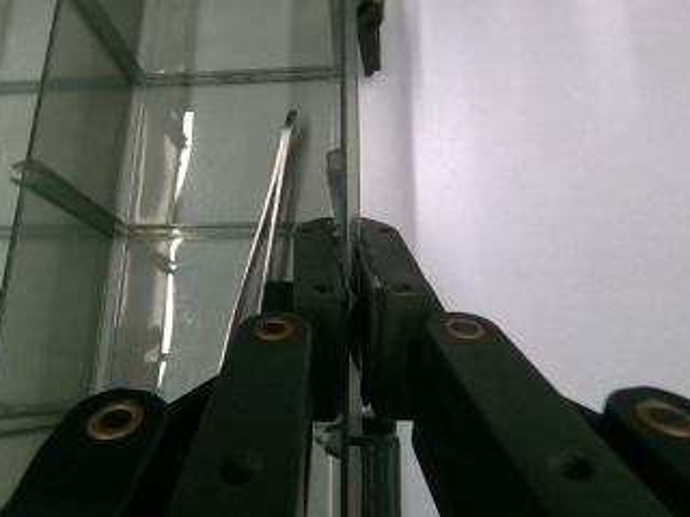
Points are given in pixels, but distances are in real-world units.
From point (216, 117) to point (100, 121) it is 3.2 cm.
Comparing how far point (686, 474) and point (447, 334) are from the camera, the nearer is point (686, 474).
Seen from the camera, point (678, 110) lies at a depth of 13.2 cm.
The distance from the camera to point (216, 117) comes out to 13.5 cm.
